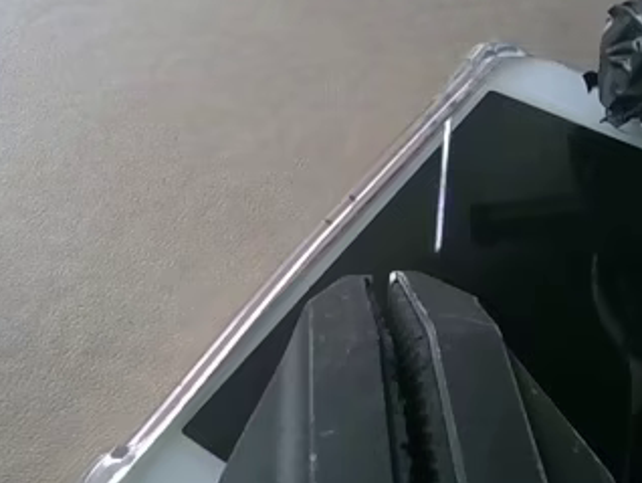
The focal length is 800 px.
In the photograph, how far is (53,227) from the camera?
0.12 m

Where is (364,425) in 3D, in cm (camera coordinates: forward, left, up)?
(6.6, -0.4, -1.5)

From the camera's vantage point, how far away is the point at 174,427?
101mm

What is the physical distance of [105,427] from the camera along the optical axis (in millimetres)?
104

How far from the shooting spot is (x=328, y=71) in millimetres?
157

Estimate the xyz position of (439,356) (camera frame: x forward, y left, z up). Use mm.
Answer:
(72, -11, -10)

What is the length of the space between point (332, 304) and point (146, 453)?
30 mm

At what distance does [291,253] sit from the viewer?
0.13 meters

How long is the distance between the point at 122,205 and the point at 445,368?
0.242 feet

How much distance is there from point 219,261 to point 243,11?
6.6cm

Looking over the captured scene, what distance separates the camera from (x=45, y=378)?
0.11 meters

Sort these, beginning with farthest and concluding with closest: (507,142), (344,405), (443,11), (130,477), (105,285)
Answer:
(443,11), (507,142), (105,285), (130,477), (344,405)

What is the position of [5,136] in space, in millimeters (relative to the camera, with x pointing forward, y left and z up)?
(133, 53, 18)

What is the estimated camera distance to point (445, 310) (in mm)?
82

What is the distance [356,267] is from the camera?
0.12m

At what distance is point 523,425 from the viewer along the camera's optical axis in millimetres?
66

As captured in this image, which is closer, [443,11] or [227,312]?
[227,312]

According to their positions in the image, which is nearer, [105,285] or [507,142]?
[105,285]

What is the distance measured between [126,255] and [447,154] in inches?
2.31

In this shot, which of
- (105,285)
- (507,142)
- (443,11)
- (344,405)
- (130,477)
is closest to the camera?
(344,405)

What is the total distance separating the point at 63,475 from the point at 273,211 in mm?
54

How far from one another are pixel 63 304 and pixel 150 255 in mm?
15

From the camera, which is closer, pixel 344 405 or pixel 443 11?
pixel 344 405
